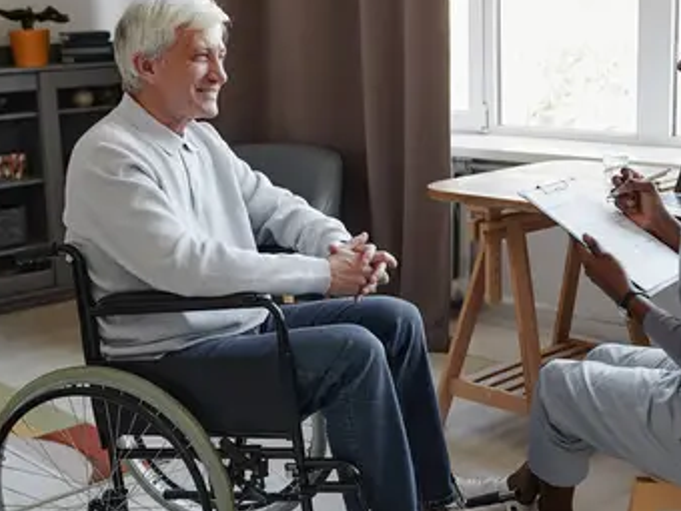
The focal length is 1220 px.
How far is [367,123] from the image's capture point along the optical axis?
12.7 feet

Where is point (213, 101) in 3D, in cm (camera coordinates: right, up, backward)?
(-23, 28, -224)

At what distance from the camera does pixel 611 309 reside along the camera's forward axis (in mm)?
3634

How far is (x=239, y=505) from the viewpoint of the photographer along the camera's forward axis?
2229 mm

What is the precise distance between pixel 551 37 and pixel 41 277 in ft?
6.92

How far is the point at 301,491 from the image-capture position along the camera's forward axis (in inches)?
77.9

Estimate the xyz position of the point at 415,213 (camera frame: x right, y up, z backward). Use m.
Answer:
(0.23, 0.13, -3.80)

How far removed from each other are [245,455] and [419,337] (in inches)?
15.1

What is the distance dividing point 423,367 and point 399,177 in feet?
5.85

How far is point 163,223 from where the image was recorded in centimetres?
201

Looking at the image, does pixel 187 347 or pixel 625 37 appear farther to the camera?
pixel 625 37

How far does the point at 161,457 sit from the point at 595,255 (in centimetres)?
79

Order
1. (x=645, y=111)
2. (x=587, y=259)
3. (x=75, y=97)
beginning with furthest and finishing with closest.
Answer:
(x=75, y=97)
(x=645, y=111)
(x=587, y=259)

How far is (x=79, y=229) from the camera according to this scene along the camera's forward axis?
2080 mm

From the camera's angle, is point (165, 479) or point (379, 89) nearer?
point (165, 479)

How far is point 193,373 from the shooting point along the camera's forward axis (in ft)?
6.65

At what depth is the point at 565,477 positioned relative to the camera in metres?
2.00

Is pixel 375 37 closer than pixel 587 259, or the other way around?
pixel 587 259

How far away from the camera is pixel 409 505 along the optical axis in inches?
78.1

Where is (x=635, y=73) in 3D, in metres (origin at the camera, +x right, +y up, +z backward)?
(0.91, 0.56, -3.76)

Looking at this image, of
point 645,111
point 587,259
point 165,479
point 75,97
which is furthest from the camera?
point 75,97

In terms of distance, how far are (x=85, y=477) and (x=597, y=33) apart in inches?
83.0

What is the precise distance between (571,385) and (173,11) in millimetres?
950
